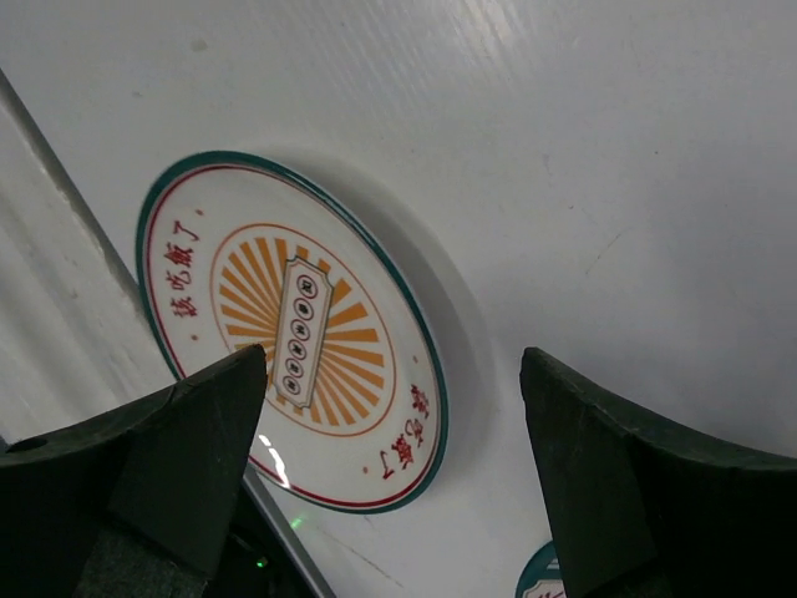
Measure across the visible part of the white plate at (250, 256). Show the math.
Real span ~ 19.3 cm
Edge pixels: (161, 177), (429, 481)
Apparent span = sqrt((429 - 161)**2 + (481 - 177)**2) = 405 px
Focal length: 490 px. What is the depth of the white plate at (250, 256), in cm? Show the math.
Depth = focal length * real span / apparent span = 490 * 19.3 / 405 = 23.4 cm
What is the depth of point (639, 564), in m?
0.07
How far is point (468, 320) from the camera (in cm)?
19.8
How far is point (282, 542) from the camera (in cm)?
38.0
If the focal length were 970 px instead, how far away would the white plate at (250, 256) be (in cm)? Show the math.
Depth = focal length * real span / apparent span = 970 * 19.3 / 405 = 46.2 cm
